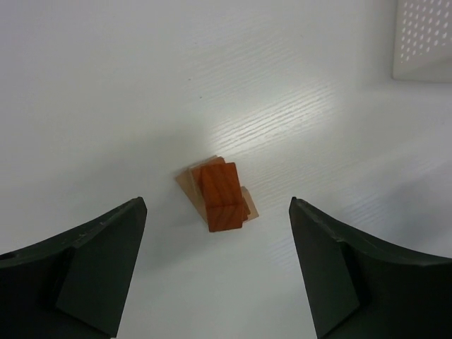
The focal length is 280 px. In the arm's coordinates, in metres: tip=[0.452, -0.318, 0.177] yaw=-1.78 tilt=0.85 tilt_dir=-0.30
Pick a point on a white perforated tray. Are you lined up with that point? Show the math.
White perforated tray: pixel (422, 47)
Going straight down, the gripper lands at: (209, 188)
Offset right in the image: about 0.217 m
Offset up in the image: about 0.139 m
Image right, in the arm's axes = (cos(yaw), sin(yaw)) = (cos(-1.78), sin(-1.78)) = (-0.208, -0.978)
Image up, in the arm's axes = (-sin(yaw), cos(yaw)) = (0.978, -0.208)
Move = offset right * image right + offset up * image up = 0.217 * (-0.208, -0.978) + 0.139 * (0.978, -0.208) = (0.091, -0.241) m
Target = tip + move = (0.452, -0.318) + (0.091, -0.241) = (0.543, -0.559) m
Distance to move = sqrt(0.091^2 + (-0.241)^2) = 0.258 m
Lined up (within 0.02 m)? 0.258 >= 0.02, so no
